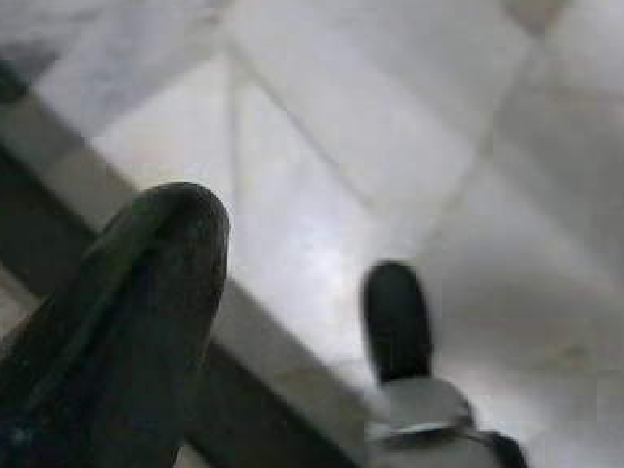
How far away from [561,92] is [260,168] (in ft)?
1.032

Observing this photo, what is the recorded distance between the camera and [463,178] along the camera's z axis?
0.650 meters

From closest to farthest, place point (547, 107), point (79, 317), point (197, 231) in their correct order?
point (79, 317) < point (197, 231) < point (547, 107)

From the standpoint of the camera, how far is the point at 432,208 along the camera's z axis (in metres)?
0.656

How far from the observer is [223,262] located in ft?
0.352

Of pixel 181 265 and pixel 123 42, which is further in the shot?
pixel 123 42

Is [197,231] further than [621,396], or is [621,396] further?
[621,396]

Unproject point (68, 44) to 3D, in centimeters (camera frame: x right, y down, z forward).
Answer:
(-24.9, -19.7, 70.7)

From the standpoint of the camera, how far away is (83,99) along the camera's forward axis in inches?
27.89

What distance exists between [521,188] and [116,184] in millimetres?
414

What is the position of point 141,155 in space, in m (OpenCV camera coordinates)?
(-0.172, -0.081, 0.700)

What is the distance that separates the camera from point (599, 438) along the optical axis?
645mm

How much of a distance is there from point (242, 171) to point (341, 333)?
0.629 ft

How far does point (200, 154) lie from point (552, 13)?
14.53 inches

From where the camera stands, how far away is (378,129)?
2.165 ft

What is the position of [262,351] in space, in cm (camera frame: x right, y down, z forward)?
(-4.8, 11.8, 69.1)

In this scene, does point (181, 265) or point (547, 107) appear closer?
point (181, 265)

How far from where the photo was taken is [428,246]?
2.164 ft

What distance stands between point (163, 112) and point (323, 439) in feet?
1.210

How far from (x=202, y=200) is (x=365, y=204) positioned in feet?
1.883

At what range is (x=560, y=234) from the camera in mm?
639

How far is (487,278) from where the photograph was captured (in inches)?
25.69

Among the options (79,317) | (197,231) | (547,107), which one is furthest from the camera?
(547,107)
